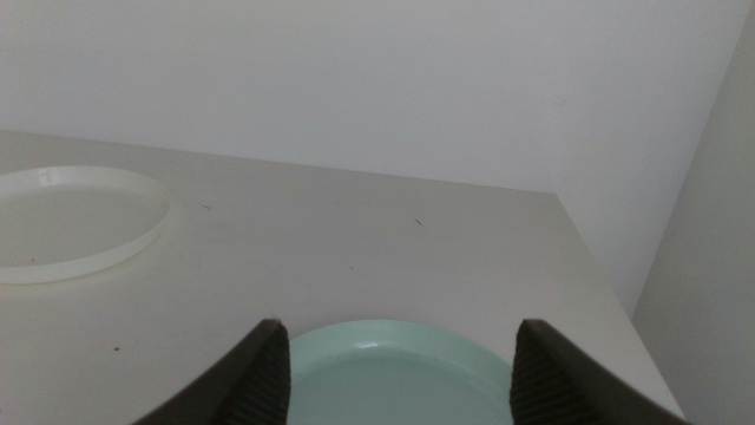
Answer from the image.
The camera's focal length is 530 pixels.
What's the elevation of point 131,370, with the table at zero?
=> Approximately 0.0 inches
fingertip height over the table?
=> Approximately 6.8 inches
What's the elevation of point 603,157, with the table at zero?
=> Approximately 2.0 inches
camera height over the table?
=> Approximately 10.0 inches
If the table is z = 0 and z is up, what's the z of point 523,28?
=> Approximately 7.3 inches
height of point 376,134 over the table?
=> Approximately 1.9 inches
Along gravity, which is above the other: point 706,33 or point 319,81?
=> Point 706,33
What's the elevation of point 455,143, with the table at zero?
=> Approximately 1.9 inches
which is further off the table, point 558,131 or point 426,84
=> Point 426,84
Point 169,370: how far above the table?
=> Approximately 0.0 inches
